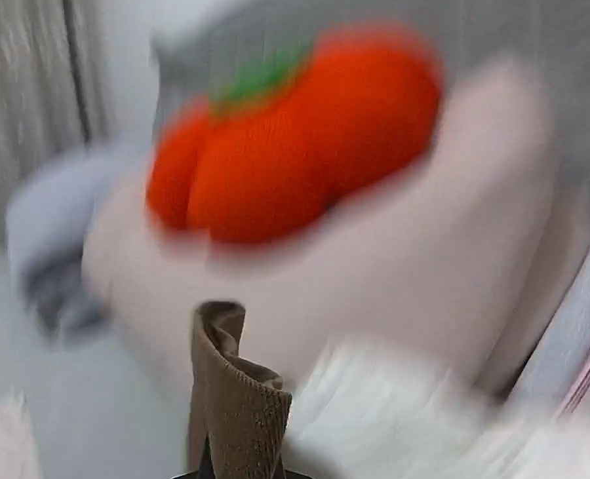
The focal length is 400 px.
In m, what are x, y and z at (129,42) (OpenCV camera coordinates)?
(-0.733, -0.993, 1.681)

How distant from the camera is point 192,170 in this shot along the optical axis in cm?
43.2

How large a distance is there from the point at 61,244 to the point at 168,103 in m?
0.84

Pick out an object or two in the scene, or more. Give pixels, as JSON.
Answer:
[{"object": "brown sleeve cuff", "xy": [240, 402]}]

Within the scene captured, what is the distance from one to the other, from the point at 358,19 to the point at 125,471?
83.9cm

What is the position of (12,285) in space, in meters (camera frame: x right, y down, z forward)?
(-0.661, 0.075, 0.790)

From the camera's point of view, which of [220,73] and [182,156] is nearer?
[182,156]

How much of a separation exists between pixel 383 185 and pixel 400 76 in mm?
116

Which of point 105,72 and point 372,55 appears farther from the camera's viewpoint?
point 105,72

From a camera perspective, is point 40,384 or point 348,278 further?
point 40,384

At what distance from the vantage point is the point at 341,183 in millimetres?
344

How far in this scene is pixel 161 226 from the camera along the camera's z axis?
0.47 meters

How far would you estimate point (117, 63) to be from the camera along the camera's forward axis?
182.3cm

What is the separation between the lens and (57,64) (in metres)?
1.88

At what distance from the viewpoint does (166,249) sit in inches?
16.92

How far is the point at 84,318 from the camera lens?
1.991ft

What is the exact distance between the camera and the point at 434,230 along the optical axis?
0.930ft

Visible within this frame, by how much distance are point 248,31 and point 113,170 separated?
54.2cm
